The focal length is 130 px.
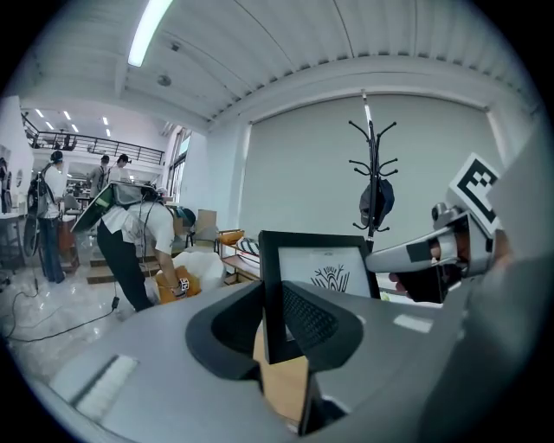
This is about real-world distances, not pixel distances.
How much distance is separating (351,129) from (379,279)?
1672 millimetres

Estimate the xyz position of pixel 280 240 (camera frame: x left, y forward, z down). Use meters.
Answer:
(-0.005, 0.129, 0.021)

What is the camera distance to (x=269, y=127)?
1759mm

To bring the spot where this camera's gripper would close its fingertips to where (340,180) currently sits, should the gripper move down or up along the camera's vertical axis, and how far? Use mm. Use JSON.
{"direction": "up", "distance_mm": 455}

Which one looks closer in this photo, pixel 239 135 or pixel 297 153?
pixel 297 153

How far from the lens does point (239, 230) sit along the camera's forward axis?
1725mm

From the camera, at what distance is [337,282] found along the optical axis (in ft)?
0.407

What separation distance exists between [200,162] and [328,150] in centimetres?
261.8

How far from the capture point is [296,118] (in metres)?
1.509

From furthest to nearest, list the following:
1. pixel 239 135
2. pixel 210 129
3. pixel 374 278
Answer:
pixel 210 129, pixel 239 135, pixel 374 278

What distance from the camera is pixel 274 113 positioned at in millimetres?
1666

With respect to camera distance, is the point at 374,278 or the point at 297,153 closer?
the point at 374,278

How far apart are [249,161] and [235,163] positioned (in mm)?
237

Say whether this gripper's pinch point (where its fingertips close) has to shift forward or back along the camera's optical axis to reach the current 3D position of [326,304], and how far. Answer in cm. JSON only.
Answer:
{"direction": "back", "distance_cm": 4.5}

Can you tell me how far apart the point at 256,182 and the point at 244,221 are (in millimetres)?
620

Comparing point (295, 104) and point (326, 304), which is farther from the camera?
point (295, 104)

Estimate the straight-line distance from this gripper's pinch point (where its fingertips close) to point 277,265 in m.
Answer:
0.014

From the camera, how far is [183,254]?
155.7 cm

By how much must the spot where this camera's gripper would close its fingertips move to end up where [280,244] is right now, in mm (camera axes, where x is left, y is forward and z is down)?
(3, 17, -28)

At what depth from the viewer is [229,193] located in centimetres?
189.5

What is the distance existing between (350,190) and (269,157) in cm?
116.0

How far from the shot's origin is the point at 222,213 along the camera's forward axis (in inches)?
78.25

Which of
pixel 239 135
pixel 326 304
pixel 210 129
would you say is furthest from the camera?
pixel 210 129

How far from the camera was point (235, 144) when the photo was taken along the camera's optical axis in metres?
1.867

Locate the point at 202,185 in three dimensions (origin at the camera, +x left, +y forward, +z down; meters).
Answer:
(1.476, 2.426, -0.682)

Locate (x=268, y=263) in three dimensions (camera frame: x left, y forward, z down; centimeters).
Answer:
(0.5, 11.7, 4.1)

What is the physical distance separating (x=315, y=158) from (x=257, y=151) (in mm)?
943
